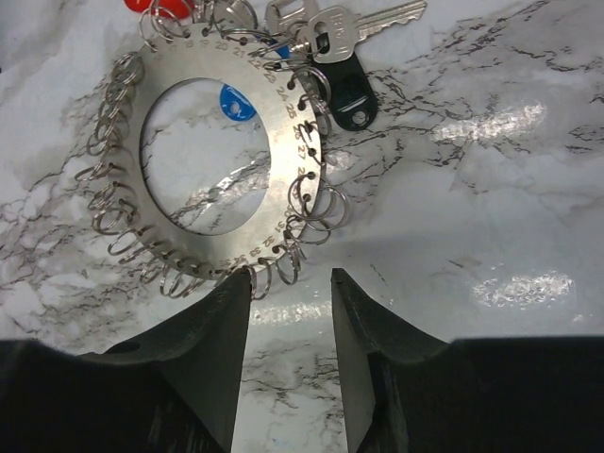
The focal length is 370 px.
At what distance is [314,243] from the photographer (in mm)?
197

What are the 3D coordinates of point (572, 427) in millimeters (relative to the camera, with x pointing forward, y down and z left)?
(29, 16, -21)

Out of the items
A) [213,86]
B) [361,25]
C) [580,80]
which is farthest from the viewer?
[213,86]

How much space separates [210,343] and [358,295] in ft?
0.15

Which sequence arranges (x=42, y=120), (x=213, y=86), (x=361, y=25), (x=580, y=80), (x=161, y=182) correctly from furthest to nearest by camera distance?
(x=42, y=120) > (x=161, y=182) > (x=213, y=86) > (x=361, y=25) > (x=580, y=80)

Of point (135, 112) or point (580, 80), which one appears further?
point (135, 112)

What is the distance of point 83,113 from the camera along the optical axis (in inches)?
9.19

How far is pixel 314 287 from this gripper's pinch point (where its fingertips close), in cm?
5.4

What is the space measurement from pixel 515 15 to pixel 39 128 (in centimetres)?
28.5

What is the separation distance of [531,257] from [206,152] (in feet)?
0.57

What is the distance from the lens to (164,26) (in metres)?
0.20

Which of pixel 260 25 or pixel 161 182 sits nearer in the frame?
pixel 260 25

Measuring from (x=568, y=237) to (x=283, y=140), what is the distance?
13.7cm

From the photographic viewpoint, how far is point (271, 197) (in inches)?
7.81

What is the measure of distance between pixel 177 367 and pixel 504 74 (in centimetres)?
16.8

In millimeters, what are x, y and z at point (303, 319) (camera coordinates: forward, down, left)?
(206, 51, 1)

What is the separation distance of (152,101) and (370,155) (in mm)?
129

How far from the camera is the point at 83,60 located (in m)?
0.23

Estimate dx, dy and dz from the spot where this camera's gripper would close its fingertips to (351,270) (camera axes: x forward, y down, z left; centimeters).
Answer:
(4.4, 0.2, -3.0)

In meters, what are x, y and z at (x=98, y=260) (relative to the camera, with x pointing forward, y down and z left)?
(0.249, 0.021, 0.139)

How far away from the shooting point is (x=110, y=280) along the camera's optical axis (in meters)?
0.25

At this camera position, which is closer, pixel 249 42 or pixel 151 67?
pixel 249 42

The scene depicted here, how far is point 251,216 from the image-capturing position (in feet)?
0.68

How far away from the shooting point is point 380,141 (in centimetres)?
17.8

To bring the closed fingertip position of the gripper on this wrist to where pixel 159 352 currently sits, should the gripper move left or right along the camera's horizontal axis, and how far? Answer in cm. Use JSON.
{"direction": "left", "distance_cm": 2.2}

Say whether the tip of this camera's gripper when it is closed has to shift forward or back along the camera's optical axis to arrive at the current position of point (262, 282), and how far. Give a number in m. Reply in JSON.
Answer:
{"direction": "forward", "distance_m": 0.062}

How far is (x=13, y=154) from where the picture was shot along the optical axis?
259 millimetres
